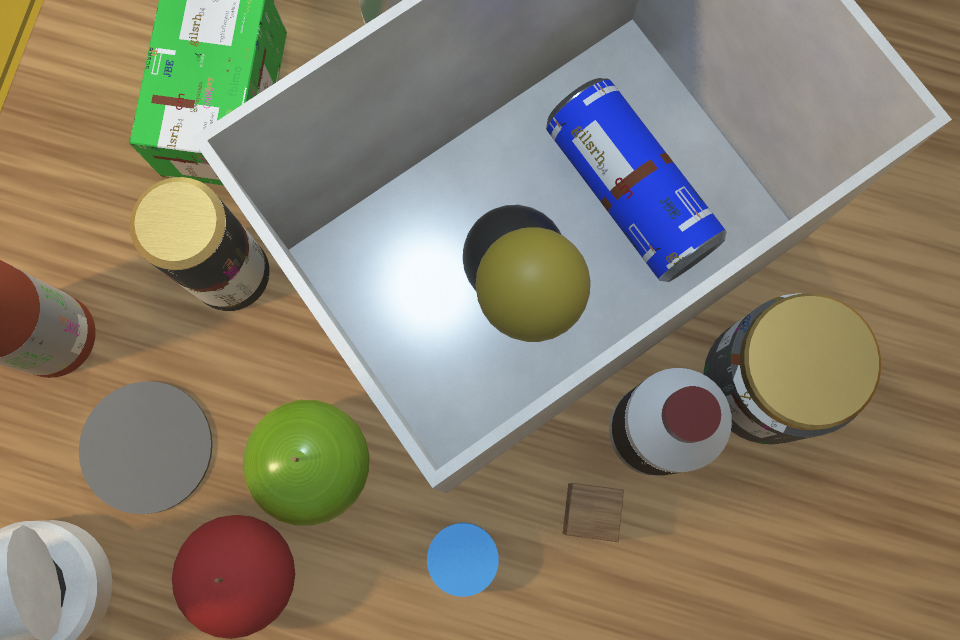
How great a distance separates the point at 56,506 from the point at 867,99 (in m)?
0.548

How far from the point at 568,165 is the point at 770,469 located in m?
0.244

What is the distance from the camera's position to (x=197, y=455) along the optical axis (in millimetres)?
687

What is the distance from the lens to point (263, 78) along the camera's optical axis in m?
0.694

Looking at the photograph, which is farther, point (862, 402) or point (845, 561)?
point (845, 561)

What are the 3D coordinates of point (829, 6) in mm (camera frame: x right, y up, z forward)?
(173, 155, 522)

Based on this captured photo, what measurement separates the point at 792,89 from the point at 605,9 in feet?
0.480

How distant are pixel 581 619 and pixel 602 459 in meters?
0.103

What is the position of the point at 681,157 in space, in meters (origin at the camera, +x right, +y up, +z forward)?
(0.138, 0.112, 0.723)

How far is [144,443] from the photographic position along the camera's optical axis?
688 mm

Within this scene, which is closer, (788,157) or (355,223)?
(788,157)

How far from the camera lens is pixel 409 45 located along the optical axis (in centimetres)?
54.7

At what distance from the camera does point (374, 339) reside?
0.701 m

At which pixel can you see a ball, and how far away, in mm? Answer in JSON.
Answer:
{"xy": [533, 284], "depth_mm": 581}

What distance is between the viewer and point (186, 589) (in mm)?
616

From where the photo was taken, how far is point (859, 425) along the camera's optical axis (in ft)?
2.279

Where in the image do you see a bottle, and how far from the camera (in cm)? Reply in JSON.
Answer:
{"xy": [671, 423], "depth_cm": 56.7}

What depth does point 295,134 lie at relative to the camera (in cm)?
55.5

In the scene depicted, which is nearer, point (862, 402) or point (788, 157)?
point (862, 402)
